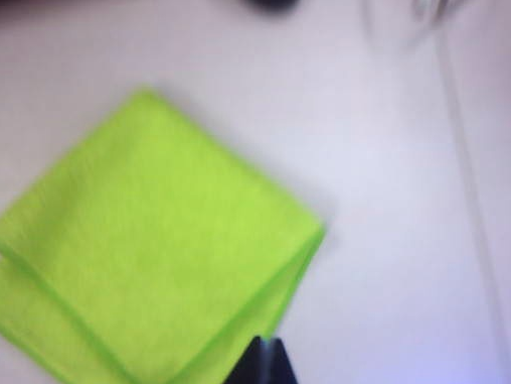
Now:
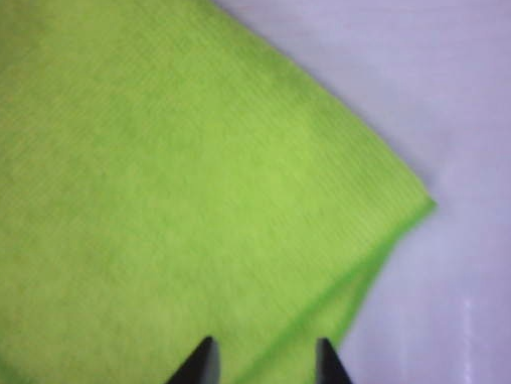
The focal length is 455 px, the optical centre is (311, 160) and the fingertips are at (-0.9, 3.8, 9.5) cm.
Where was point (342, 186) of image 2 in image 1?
[276, 222]
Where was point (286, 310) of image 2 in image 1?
[247, 290]
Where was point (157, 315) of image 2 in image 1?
[174, 296]
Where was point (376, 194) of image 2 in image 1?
[294, 224]
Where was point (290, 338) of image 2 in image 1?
[251, 311]
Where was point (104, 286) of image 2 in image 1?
[146, 278]
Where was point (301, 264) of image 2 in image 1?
[255, 264]
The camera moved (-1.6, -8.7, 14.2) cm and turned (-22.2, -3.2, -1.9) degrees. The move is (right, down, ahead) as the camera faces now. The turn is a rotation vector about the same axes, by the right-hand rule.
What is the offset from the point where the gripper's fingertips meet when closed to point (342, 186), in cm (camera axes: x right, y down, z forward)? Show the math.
Match in image 1: (276, 222)
Lens distortion: small
Without the rotation = (276, 222) rotated by (22.2, 3.2, 1.9) degrees = (302, 42)
Parallax in y = 42 − 186 = -144 px
Pixels from centre = 42 − 160 = -118 px
Depth = (focal length × move down − pixels from centre × move ahead) ÷ parallax = (455 × (-8.7) − (-118) × 14.2) ÷ (-144) = (-3958.5 − (-1675.6)) ÷ (-144) = -2282.9 ÷ (-144) = 15.9 cm
Right of the camera = (x − centre x) × depth ÷ focal length = (342 − 311) × 15.9 ÷ 455 = 1.1 cm
Down from the camera = (y − centre y) × depth ÷ focal length = (186 − 160) × 15.9 ÷ 455 = 0.9 cm
Offset = (right, down, depth) − fingertips = (1.1, 0.9, 15.9) − (-0.9, 3.8, 9.5) = (2.0, -2.9, 6.4) cm
Between the fingers? no
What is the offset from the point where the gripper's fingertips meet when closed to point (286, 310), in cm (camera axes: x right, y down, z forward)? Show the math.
Match in image 1: (247, 290)
Lens distortion: small
Without the rotation = (247, 290) rotated by (22.2, 3.2, 1.9) degrees = (273, 108)
Parallax in y = 108 − 310 = -202 px
Pixels from centre = 108 − 160 = -52 px
Depth = (focal length × move down − pixels from centre × move ahead) ÷ parallax = (455 × (-8.7) − (-52) × 14.2) ÷ (-202) = (-3958.5 − (-738.4)) ÷ (-202) = -3220.1 ÷ (-202) = 15.9 cm
Right of the camera = (x − centre x) × depth ÷ focal length = (286 − 311) × 15.9 ÷ 455 = -0.9 cm
Down from the camera = (y − centre y) × depth ÷ focal length = (310 − 160) × 15.9 ÷ 455 = 5.2 cm
Offset = (right, down, depth) − fingertips = (-0.9, 5.2, 15.9) − (-0.9, 3.8, 9.5) = (0.0, 1.4, 6.4) cm
Between the fingers? no
